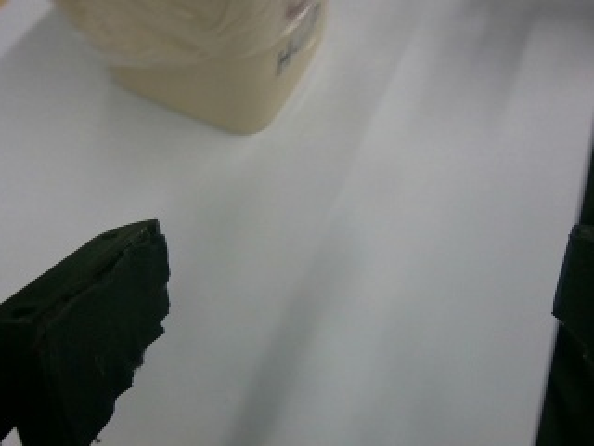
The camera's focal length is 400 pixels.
Quick check: how far is point x=372, y=283 from the bin at pixel x=210, y=56?
A: 51.2 centimetres
B: 29.7 centimetres
C: 17.3 centimetres
D: 10.0 centimetres
Answer: C
what is distance of the bin at pixel x=210, y=56 to the camera
A: 23.9 centimetres
B: 35.7 centimetres
Answer: A
which of point x=134, y=259 and point x=195, y=411 does the camera see from farther away
A: point x=134, y=259
B: point x=195, y=411
Answer: B
